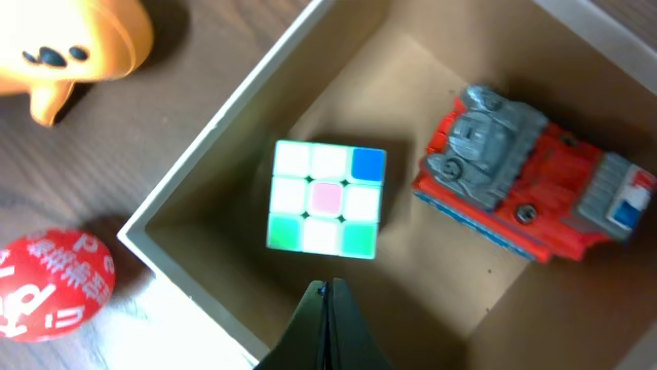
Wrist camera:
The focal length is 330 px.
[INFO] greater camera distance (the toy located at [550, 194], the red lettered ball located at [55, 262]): the red lettered ball
